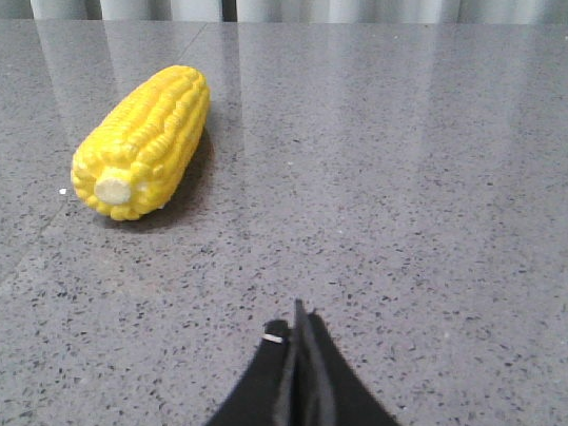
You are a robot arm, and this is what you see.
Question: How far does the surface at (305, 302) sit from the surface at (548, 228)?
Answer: Approximately 135 mm

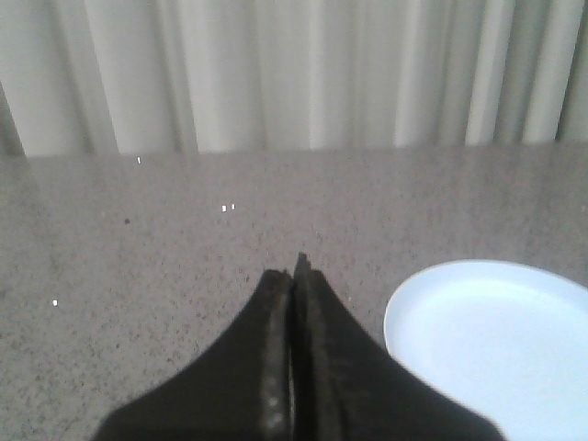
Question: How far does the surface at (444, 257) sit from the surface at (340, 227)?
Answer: Approximately 115 mm

